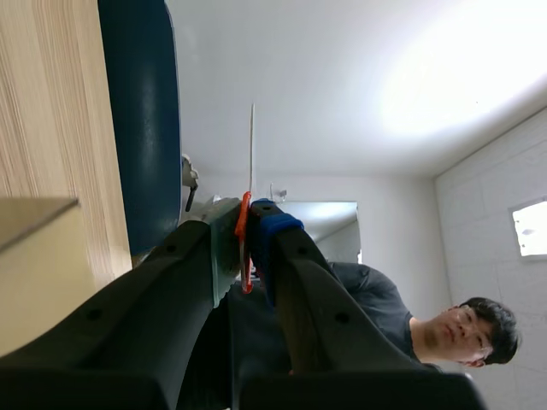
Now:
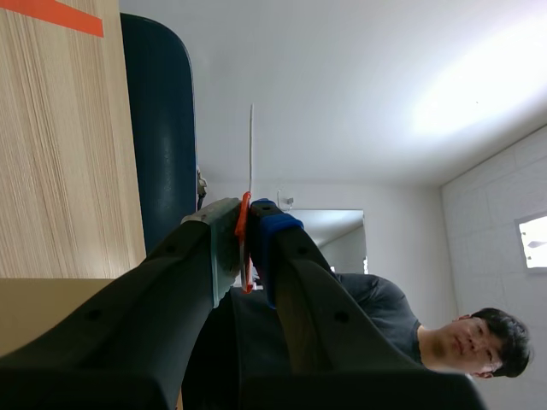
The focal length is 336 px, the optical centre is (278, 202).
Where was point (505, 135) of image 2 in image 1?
[498, 123]
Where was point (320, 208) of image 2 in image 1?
[313, 201]
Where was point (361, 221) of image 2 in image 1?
[355, 214]
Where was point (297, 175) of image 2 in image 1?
[289, 167]
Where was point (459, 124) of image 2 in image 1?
[452, 111]
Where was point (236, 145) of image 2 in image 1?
[227, 136]
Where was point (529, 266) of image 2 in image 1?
[523, 254]
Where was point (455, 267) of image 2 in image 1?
[449, 258]
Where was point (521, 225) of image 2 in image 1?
[515, 213]
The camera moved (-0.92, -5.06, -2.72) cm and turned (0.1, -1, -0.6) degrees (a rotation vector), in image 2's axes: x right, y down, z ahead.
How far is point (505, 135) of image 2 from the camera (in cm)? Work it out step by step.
In image 1: (498, 123)
Lens distortion: small
Without the rotation = (498, 123) rotated by (-0.1, 1, 0.6) degrees = (507, 125)
Parallax in y = 125 - 135 = -10 px
Pixels from centre = 125 - 202 = -77 px
Depth = (focal length × move down - pixels from centre × move ahead) / parallax = (336 × (-5.06) - (-77) × (-2.72)) / (-10) = (-1700.16 - 209.44) / (-10) = -1909.6 / (-10) = 191.0 cm
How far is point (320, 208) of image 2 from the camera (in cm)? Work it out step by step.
In image 1: (313, 201)
Lens distortion: small
Without the rotation = (313, 201) rotated by (-0.1, 1, 0.6) degrees = (319, 202)
Parallax in y = 202 - 208 = -6 px, too small to triangulate
Depth by eye ≈ 269.9 cm
